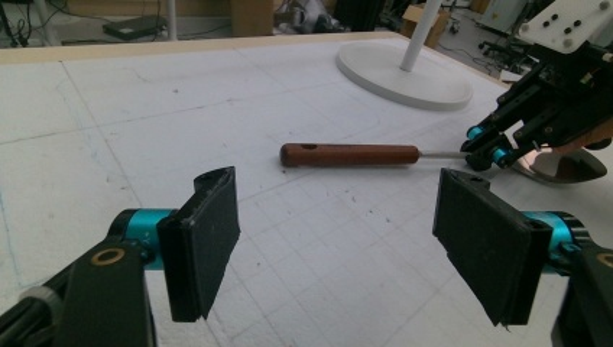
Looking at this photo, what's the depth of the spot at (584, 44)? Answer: 23.4 cm
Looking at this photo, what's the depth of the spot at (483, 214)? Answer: 8.1 cm
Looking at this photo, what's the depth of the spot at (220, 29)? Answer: 233.5 cm
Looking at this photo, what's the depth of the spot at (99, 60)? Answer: 33.9 cm
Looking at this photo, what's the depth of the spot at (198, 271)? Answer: 7.3 cm
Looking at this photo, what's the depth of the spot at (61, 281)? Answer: 6.3 cm
